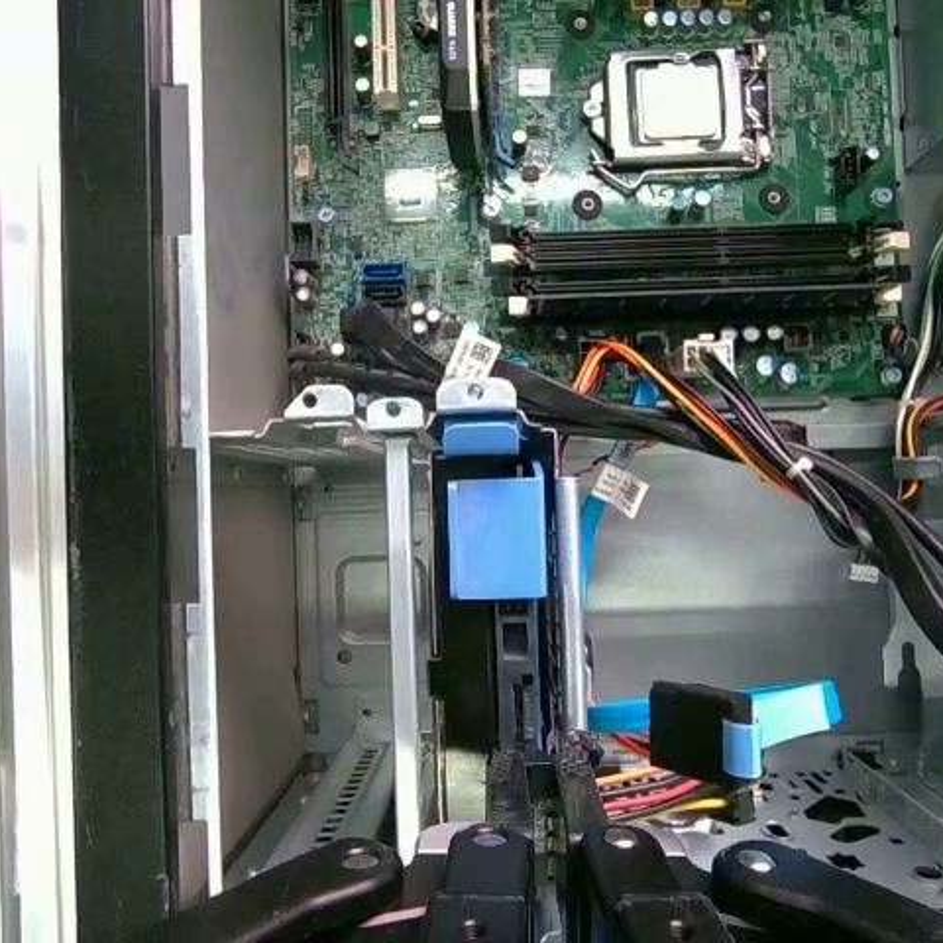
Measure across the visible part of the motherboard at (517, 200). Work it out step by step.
Actual span ~ 24.4 cm
Opposite edges: (289, 200), (896, 200)
Apparent span = 896 - 289 = 607 px
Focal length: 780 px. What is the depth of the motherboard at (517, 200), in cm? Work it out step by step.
Distance from the camera = focal length * actual span / apparent span = 780 * 24.4 / 607 = 31.4 cm
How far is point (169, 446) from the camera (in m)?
0.157
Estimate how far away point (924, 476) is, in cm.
27.9
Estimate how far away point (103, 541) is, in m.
0.153
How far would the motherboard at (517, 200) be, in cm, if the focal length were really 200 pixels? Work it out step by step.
Distance from the camera = focal length * actual span / apparent span = 200 * 24.4 / 607 = 8.0 cm
